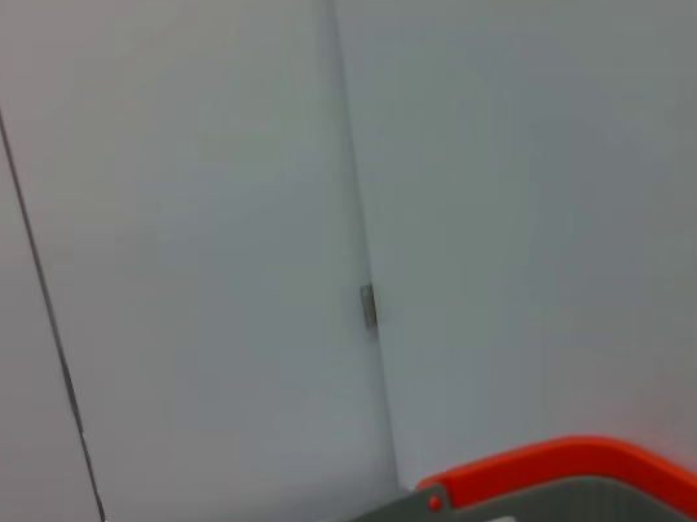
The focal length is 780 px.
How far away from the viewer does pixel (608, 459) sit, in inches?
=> 19.6 in
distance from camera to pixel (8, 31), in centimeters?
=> 64.0 cm
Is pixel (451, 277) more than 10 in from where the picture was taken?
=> yes
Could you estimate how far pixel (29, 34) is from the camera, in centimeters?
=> 64.4 cm
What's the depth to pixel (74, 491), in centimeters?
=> 75.3 cm
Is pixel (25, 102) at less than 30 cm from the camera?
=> no
